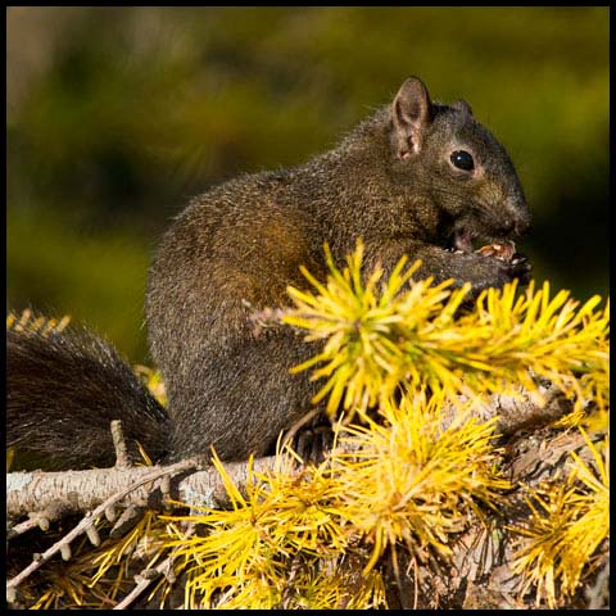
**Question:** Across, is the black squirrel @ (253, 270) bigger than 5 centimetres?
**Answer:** yes

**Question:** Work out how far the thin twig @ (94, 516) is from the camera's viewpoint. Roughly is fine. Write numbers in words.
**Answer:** seventy-three centimetres

